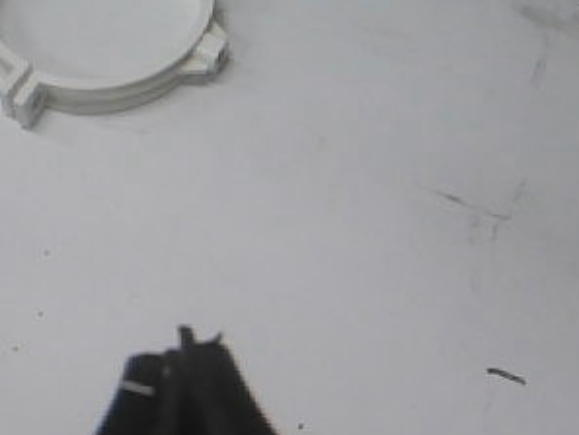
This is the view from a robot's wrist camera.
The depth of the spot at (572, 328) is 42.4 centimeters.
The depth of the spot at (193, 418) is 9.5 centimeters.
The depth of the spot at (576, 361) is 41.7 centimeters.
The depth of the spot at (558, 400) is 40.9 centimeters.
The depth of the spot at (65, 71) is 46.4 centimeters.
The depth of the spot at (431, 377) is 40.8 centimeters.
